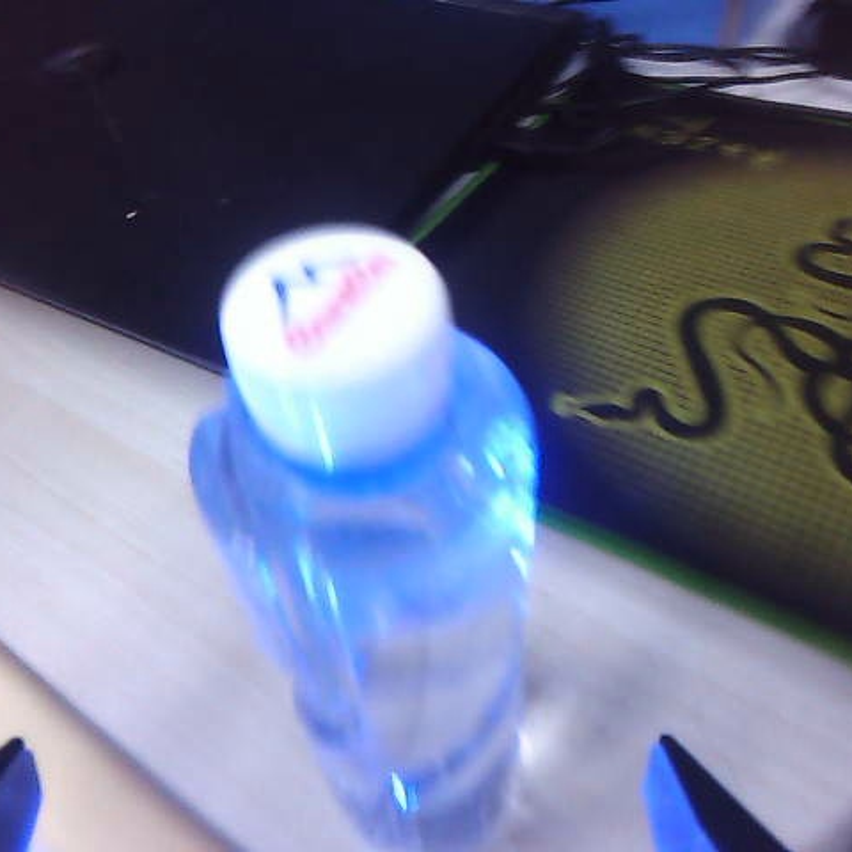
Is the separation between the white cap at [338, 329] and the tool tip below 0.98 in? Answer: no
